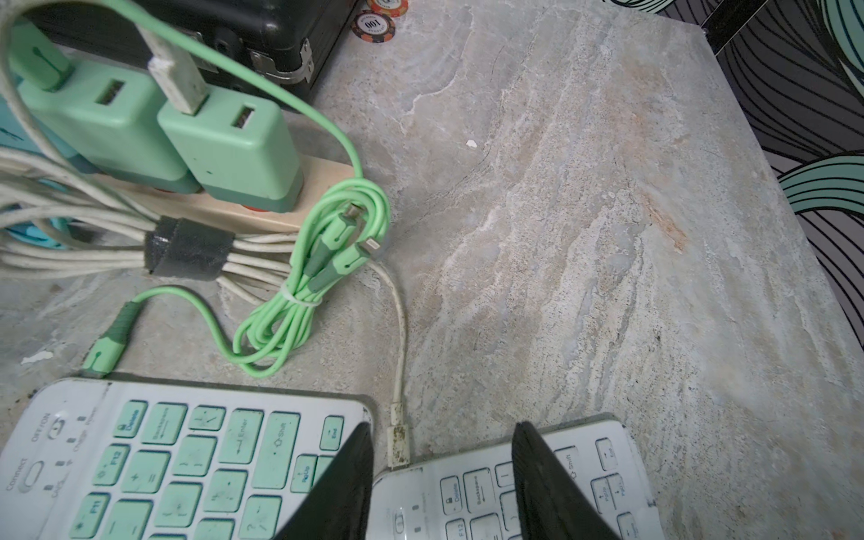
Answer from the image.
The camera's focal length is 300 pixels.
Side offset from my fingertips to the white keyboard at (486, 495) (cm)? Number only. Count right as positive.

2

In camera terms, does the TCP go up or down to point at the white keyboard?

down

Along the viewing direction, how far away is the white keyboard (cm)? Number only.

15

